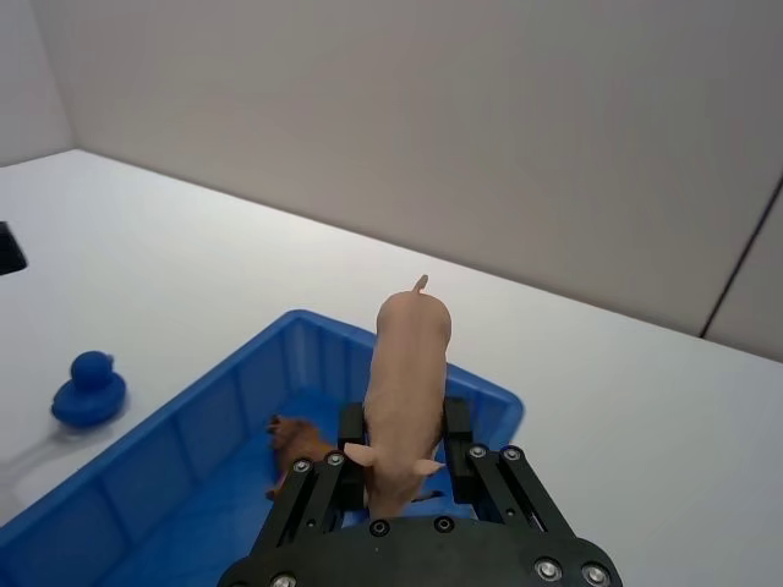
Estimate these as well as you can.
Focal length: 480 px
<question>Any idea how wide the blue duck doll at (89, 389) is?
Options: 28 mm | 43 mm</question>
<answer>43 mm</answer>
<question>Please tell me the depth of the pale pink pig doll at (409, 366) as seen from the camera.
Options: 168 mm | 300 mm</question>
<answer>168 mm</answer>
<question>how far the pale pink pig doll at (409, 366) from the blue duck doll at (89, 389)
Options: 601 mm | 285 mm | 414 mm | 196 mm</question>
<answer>285 mm</answer>
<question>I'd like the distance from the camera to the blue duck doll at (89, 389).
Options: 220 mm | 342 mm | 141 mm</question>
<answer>342 mm</answer>
